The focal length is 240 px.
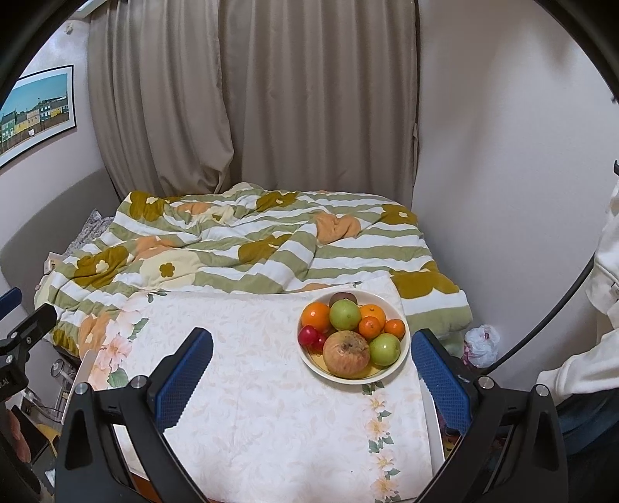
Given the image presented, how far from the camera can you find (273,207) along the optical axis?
1.229m

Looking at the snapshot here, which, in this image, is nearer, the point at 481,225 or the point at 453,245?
the point at 481,225

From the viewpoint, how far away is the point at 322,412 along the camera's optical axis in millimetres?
307

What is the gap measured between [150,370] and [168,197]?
1.344m

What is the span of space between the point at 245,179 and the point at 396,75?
3.761 feet

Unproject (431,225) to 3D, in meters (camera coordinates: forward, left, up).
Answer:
(1.146, -0.647, 0.209)

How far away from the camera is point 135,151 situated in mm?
1156

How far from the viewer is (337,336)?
34.3 centimetres

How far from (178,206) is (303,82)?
0.977 meters

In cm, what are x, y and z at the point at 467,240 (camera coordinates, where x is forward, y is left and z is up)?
(83.4, -65.4, 10.2)

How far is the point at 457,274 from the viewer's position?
0.916m

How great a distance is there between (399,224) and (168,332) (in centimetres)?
100.7

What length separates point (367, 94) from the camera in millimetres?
1094

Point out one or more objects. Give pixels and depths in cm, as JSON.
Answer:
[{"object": "shiny red fruit", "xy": [308, 335], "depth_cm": 36.3}, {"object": "big orange", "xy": [315, 314], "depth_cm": 39.1}, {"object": "worktop", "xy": [271, 406], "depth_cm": 31.4}, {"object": "smooth green apple", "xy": [384, 349], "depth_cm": 33.8}, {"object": "cream bowl", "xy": [402, 350], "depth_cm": 35.0}]

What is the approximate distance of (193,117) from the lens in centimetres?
104.2

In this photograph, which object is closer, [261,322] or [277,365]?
[277,365]

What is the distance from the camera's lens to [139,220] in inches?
38.88

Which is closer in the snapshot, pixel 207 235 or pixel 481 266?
pixel 481 266
